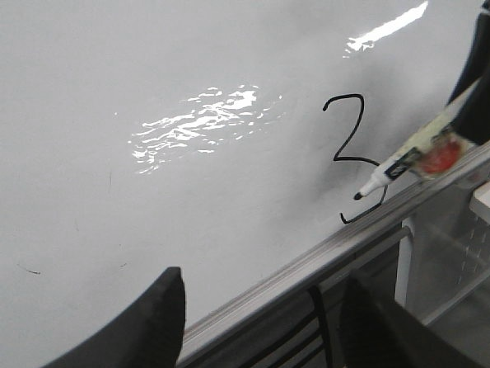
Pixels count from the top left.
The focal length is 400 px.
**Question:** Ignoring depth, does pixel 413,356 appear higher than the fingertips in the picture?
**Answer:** No.

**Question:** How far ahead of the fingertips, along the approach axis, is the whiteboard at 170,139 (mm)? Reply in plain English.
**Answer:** Along the gripper's pointing direction, the whiteboard at 170,139 lies ahead of the fingertips by 191 millimetres.

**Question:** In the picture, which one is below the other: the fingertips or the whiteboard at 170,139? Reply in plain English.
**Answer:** In the picture, the fingertips are below the whiteboard at 170,139.

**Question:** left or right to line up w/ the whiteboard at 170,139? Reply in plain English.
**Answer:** Relative to the gripper, the whiteboard at 170,139 is on the left.

